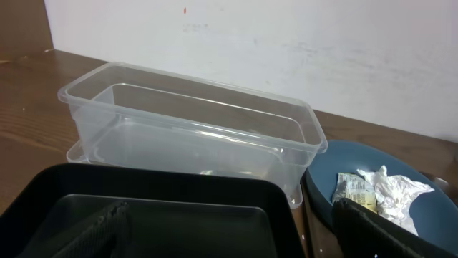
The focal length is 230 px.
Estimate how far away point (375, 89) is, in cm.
56.6
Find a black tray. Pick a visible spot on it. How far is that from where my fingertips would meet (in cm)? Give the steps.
Where the fingertips would meet: at (228, 212), depth ≈ 9.5 cm
Black tray: at (204, 216), depth ≈ 27.9 cm
Forward = object depth − fingertip depth = 27.9 − 9.5 = 18.4 cm
Right of the fingertips ≈ -3.1 cm
Down from the fingertips ≈ 7.0 cm
Total distance = √(forward² + right² + down²) = √(18.4² + (-3.1)² + 7.0²) = 19.9 cm
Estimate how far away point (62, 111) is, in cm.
40.6
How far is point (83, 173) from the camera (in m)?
0.261
